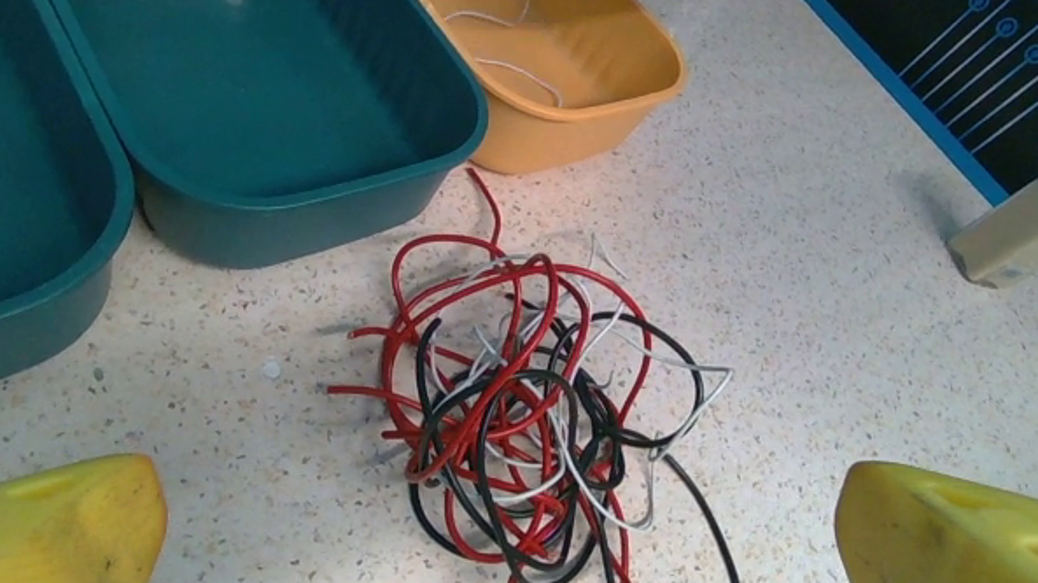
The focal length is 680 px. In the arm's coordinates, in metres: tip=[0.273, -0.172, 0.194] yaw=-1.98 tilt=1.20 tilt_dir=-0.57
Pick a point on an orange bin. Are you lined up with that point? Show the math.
Orange bin: pixel (571, 62)
Where the gripper would land if lowered straight down: below the picture
Offset right in the picture: about 0.120 m
Offset up in the picture: about 0.376 m
Picture right, in the arm's axes = (cos(yaw), sin(yaw)) = (cos(-1.98), sin(-1.98)) = (-0.398, -0.917)
Picture up, in the arm's axes = (-sin(yaw), cos(yaw)) = (0.917, -0.398)
Move = offset right * picture right + offset up * picture up = 0.120 * (-0.398, -0.917) + 0.376 * (0.917, -0.398) = (0.297, -0.260) m
Goal = tip + move = (0.273, -0.172) + (0.297, -0.260) = (0.570, -0.432) m
Distance to move = sqrt(0.297^2 + (-0.260)^2) = 0.395 m
Lined up (within 0.02 m)? 0.395 >= 0.02, so no
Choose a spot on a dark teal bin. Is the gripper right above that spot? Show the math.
Dark teal bin: pixel (291, 105)
Where the gripper would land if lowered straight down: below the picture
Offset right in the picture: about -0.052 m
Offset up in the picture: about 0.259 m
Picture right, in the arm's axes = (cos(yaw), sin(yaw)) = (cos(-1.98), sin(-1.98)) = (-0.398, -0.917)
Picture up, in the arm's axes = (-sin(yaw), cos(yaw)) = (0.917, -0.398)
Move = offset right * picture right + offset up * picture up = -0.052 * (-0.398, -0.917) + 0.259 * (0.917, -0.398) = (0.258, -0.055) m
Goal = tip + move = (0.273, -0.172) + (0.258, -0.055) = (0.531, -0.227) m
Distance to move = sqrt(0.258^2 + (-0.055)^2) = 0.264 m
Lined up (within 0.02 m)? 0.264 >= 0.02, so no
